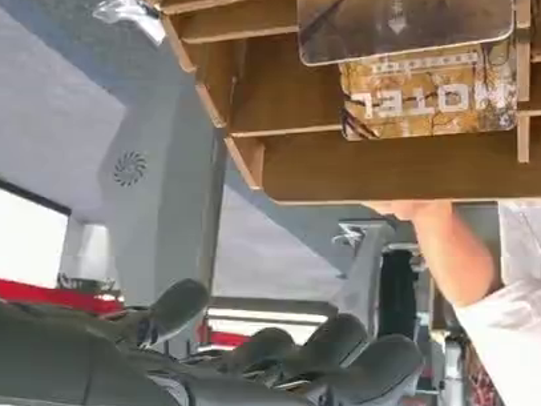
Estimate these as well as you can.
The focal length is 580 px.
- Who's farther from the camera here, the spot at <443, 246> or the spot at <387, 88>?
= spot at <443, 246>
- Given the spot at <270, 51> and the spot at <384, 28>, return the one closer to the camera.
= spot at <384, 28>
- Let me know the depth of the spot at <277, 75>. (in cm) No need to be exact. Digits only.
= 21
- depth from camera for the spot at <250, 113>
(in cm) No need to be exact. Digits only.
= 21
